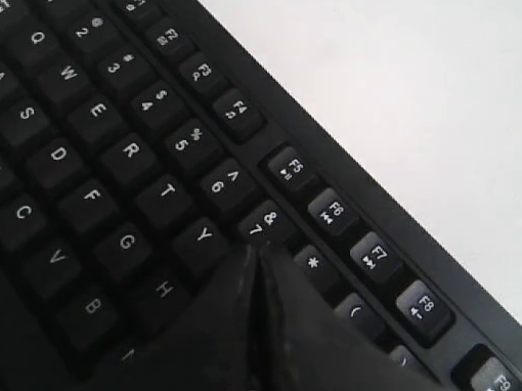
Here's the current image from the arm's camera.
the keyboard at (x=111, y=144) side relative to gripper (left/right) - left
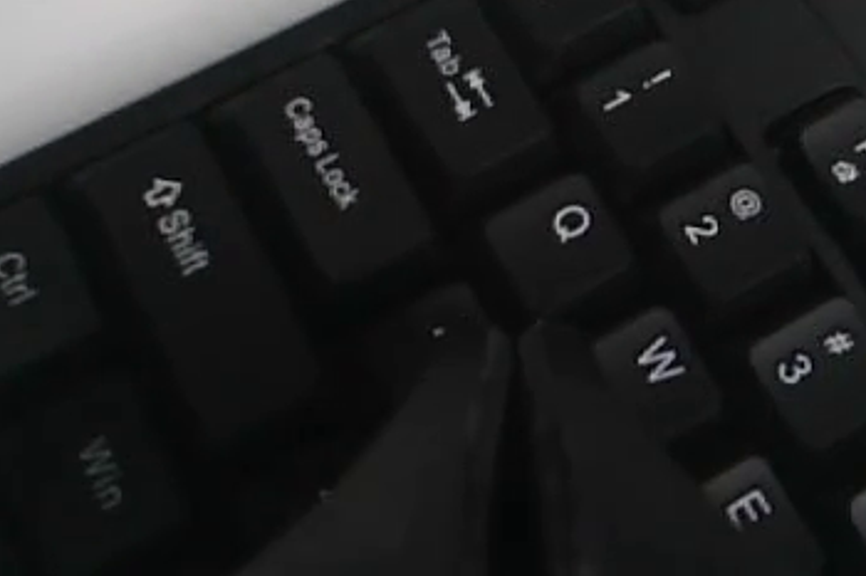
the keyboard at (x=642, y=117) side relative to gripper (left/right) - right
